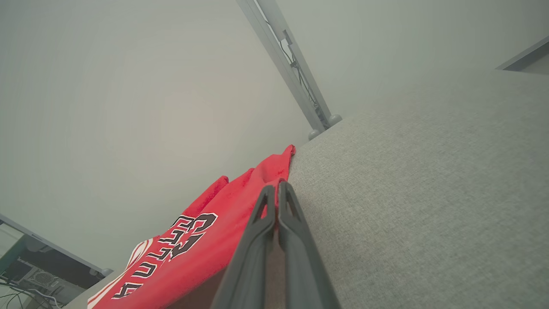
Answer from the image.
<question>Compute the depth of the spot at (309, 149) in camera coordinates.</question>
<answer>From the lens, the spot at (309, 149) is about 33.3 centimetres away.</answer>
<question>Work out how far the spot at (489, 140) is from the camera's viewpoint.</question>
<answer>In camera coordinates, the spot at (489, 140) has a depth of 18.6 centimetres.</answer>
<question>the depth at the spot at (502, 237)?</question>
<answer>The camera's distance to the spot at (502, 237) comes out to 13.2 centimetres.</answer>
